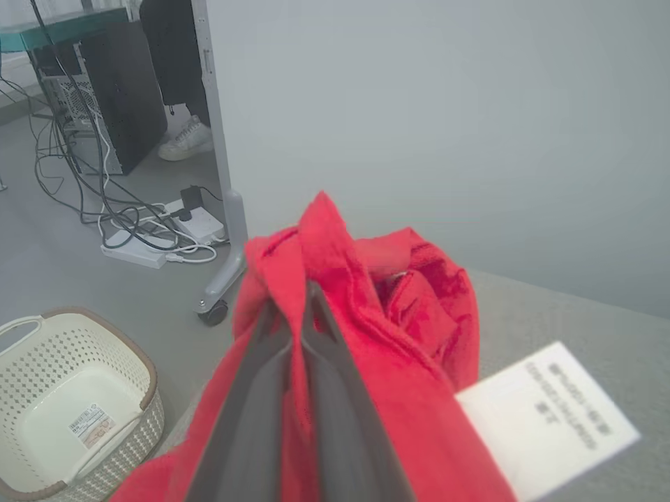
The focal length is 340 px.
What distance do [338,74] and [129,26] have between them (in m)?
1.15

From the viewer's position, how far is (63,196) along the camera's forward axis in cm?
111.9

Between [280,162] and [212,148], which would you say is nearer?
[280,162]

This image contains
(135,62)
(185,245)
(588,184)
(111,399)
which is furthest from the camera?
(135,62)

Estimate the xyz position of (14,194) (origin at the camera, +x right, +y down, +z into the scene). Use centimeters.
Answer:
(-115.6, -21.0, 111.3)

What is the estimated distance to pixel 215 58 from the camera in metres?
0.56

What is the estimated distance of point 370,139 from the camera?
0.57 metres

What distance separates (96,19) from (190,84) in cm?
39.5

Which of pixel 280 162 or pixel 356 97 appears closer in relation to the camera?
pixel 356 97

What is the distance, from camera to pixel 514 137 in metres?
0.51

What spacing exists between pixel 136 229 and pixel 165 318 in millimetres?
360

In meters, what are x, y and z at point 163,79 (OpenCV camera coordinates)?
(-0.687, -0.694, 1.331)

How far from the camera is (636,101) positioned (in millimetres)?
443

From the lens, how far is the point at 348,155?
0.59 metres

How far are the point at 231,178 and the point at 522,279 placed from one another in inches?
22.89

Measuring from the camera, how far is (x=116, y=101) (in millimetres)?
1144

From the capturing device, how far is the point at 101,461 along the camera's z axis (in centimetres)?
39.8

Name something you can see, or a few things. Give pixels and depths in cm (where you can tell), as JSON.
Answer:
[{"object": "white printed label", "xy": [546, 417]}, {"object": "black computer tower", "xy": [126, 90], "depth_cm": 121.0}, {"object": "cream perforated laundry basket", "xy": [86, 341], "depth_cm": 60.1}, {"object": "white power strip", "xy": [135, 253], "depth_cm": 89.1}, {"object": "caster wheel", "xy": [215, 314], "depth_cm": 73.3}]
